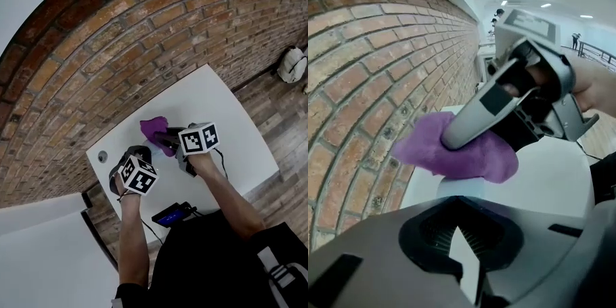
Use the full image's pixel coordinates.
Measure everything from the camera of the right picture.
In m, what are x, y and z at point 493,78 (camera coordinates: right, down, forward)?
(0.027, -0.062, 0.071)

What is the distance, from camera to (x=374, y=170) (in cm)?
21.3

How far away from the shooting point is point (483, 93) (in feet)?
0.25

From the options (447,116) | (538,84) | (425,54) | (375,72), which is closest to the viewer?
(538,84)

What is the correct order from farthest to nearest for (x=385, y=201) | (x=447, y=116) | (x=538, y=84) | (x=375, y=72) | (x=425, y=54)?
(x=425, y=54) → (x=385, y=201) → (x=375, y=72) → (x=447, y=116) → (x=538, y=84)

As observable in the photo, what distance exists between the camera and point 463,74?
83.6cm

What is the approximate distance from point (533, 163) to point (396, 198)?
0.47m

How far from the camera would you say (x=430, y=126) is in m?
0.11

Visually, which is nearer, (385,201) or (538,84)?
(538,84)

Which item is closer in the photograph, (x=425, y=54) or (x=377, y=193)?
(x=377, y=193)

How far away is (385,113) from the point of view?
22.9 centimetres

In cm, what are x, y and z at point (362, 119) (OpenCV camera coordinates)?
(-23.4, -7.9, 17.2)

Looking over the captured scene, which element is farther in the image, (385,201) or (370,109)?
(385,201)

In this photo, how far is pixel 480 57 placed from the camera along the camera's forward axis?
131.7 centimetres

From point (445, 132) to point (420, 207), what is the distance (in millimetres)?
72

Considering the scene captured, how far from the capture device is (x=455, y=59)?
2.055ft

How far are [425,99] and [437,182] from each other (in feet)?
1.13

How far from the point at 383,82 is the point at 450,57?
628 mm

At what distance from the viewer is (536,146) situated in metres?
0.33

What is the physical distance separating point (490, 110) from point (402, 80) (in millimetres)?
353

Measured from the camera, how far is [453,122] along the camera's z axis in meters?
0.09

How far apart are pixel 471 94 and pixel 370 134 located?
46.85 inches

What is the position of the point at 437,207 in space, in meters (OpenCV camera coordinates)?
(-0.020, 0.046, 0.080)
